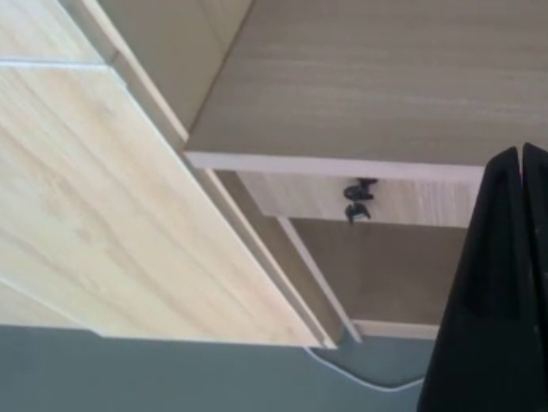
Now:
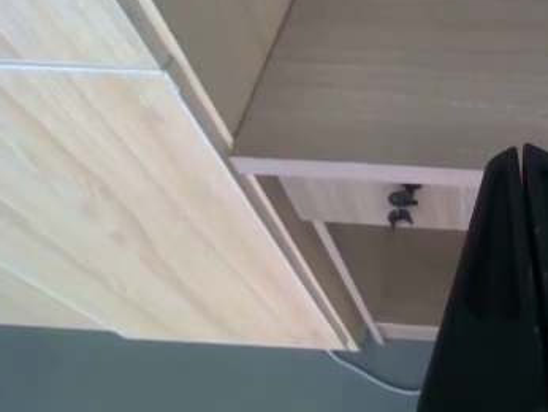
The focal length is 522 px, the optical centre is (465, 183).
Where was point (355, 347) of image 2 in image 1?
[332, 345]
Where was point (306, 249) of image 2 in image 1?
[273, 245]
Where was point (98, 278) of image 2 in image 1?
[69, 275]
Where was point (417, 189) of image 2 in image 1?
[372, 183]
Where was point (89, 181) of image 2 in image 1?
[48, 177]
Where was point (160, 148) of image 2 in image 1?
[115, 143]
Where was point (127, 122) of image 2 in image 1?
[79, 118]
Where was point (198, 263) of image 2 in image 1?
[166, 260]
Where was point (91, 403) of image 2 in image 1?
[69, 401]
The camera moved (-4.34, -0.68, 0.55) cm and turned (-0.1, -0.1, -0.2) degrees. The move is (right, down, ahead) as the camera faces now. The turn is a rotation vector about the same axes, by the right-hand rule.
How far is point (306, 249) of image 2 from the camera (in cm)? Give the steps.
In image 1: (273, 245)
Lens distortion: small
With the camera's turn undone = (273, 245) rotated by (0.1, 0.1, 0.2) degrees = (274, 243)
Disparity in x = 274 - 306 = -32 px
Pixels from centre = 274 - 465 = -191 px
Depth = (focal length * move right - pixels from centre * move ahead) / disparity = (522 * (-4.34) - (-191) * 0.55) / (-32) = (-2265.48 - (-105.05)) / (-32) = -2160.43 / (-32) = 67.5 cm
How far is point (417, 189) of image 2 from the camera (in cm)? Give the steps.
In image 1: (372, 183)
Lens distortion: small
With the camera's turn undone = (372, 183) rotated by (0.1, 0.1, 0.2) degrees = (373, 182)
Disparity in x = 373 - 417 = -44 px
Pixels from centre = 373 - 465 = -92 px
Depth = (focal length * move right - pixels from centre * move ahead) / disparity = (522 * (-4.34) - (-92) * 0.55) / (-44) = (-2265.48 - (-50.6)) / (-44) = -2214.88 / (-44) = 50.3 cm
